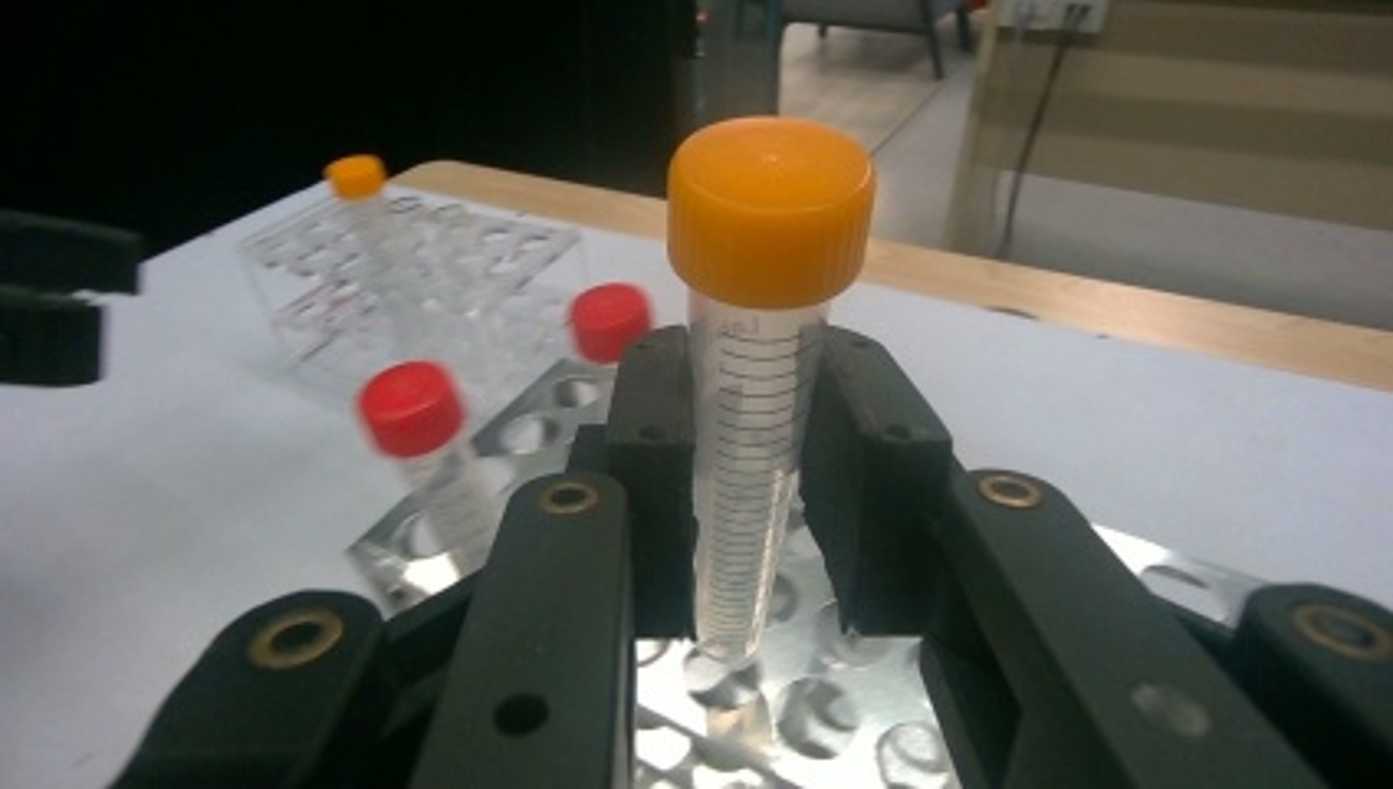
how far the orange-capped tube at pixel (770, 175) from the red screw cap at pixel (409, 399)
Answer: 10.9 cm
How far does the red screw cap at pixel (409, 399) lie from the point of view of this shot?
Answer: 15.0 cm
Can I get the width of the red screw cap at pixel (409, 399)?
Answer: 1.9 cm
